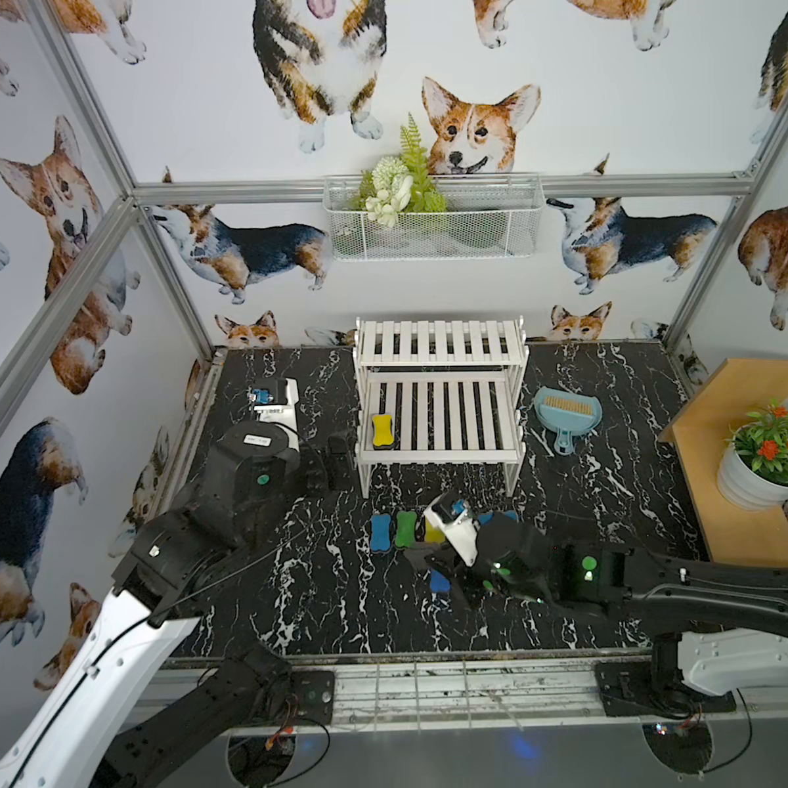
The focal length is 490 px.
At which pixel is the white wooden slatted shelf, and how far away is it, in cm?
(431, 392), 98.2 cm
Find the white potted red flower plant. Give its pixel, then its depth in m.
(768, 461), 0.777 m
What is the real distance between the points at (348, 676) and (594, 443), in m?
0.66
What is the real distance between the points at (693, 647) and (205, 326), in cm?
117.5
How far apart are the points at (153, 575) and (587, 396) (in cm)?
96.2
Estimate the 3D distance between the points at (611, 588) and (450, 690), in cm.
39.3
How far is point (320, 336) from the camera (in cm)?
125.8
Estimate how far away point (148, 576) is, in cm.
40.6
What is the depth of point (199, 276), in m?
1.11
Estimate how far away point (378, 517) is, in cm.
94.7
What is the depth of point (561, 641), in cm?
80.7
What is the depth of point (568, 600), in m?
0.55
